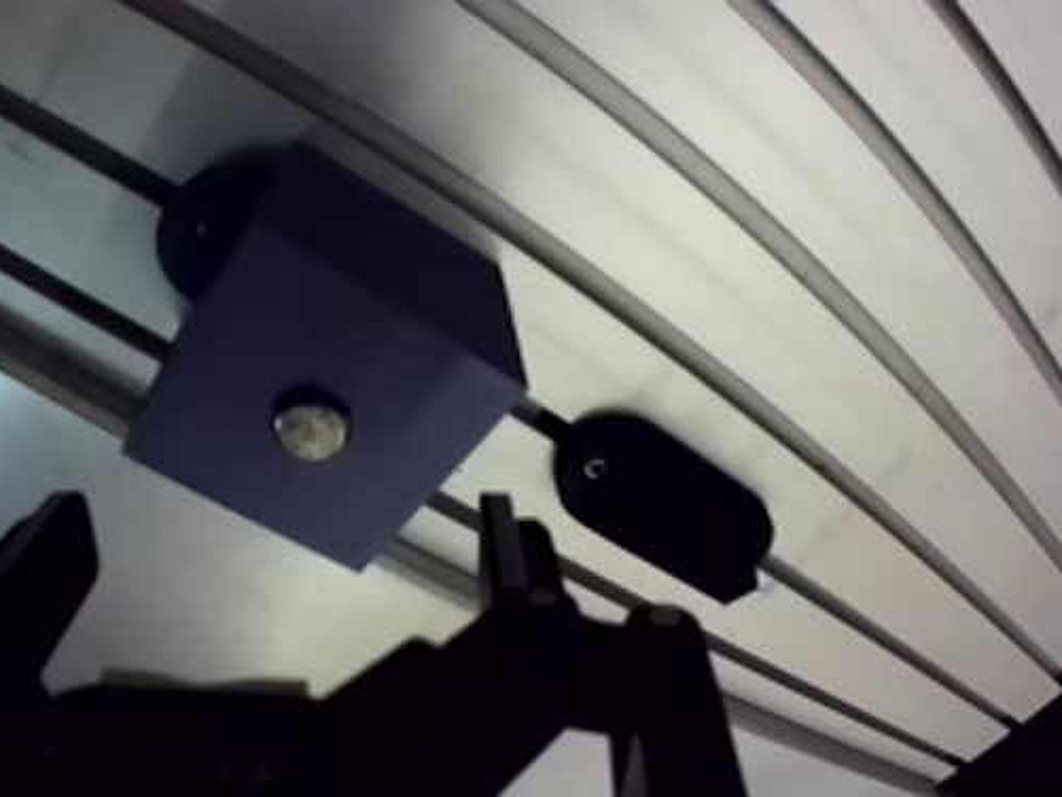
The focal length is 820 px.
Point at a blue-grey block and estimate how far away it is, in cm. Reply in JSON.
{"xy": [352, 306], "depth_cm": 17.8}
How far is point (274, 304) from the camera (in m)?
0.177
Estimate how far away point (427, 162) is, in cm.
23.4
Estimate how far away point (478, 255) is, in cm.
24.2
